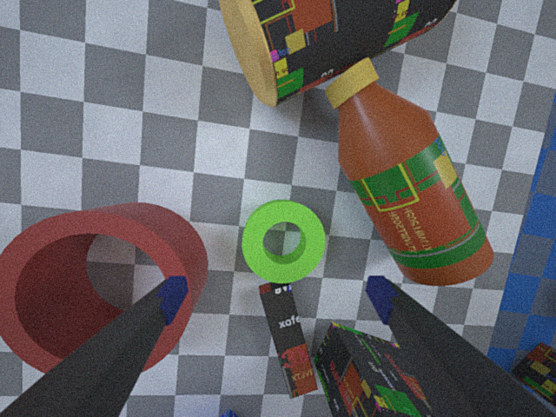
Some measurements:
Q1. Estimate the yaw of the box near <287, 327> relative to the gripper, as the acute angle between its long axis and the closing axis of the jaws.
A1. 75°

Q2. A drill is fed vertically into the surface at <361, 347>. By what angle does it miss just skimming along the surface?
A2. 0°

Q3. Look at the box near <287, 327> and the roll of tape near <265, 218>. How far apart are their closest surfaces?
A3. 0.4 cm

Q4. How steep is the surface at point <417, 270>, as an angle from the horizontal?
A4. 64°

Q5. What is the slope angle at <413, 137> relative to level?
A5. 1°

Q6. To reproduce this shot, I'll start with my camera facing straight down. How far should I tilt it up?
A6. 10°

